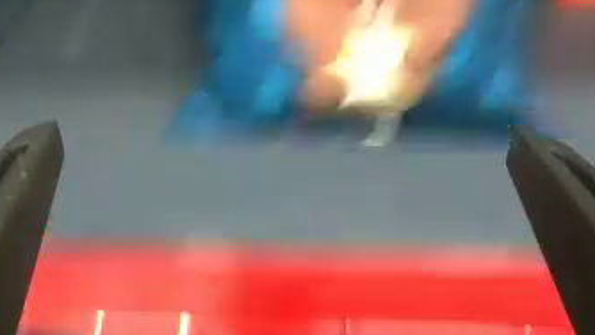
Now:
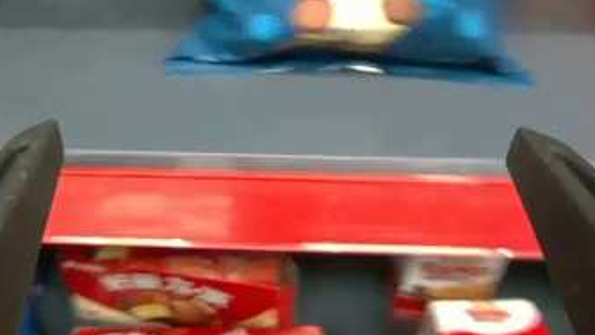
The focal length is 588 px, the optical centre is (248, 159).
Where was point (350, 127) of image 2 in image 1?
[370, 196]
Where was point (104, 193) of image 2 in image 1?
[100, 277]
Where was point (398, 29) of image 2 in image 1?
[419, 86]
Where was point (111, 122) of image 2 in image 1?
[108, 193]
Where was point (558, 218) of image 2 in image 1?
on the gripper
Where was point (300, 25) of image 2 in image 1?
[312, 84]
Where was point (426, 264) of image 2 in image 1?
hidden
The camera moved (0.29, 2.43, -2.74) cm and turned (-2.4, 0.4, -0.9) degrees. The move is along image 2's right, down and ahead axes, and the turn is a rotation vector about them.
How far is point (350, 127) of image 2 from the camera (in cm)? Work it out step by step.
In image 1: (370, 196)
Lens distortion: small
Without the rotation = (370, 196) rotated by (2.4, -0.4, 0.9) degrees = (365, 173)
Shift in y = 173 - 127 = 46 px
Pixels from centre = 173 - 159 = 14 px
Depth = (focal length × move down - pixels from centre × move ahead) / shift = (588 × 2.43 - 14 × (-2.74)) / 46 = (1428.84 - (-38.36)) / 46 = 1467.2 / 46 = 31.9 cm
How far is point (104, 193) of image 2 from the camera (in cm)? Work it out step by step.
In image 1: (100, 277)
Lens distortion: small
Without the rotation = (100, 277) rotated by (2.4, -0.4, 0.9) degrees = (95, 249)
Shift in y = 249 - 193 = 56 px
Pixels from centre = 249 - 159 = 90 px
Depth = (focal length × move down - pixels from centre × move ahead) / shift = (588 × 2.43 - 90 × (-2.74)) / 56 = (1428.84 - (-246.6)) / 56 = 1675.44 / 56 = 29.9 cm
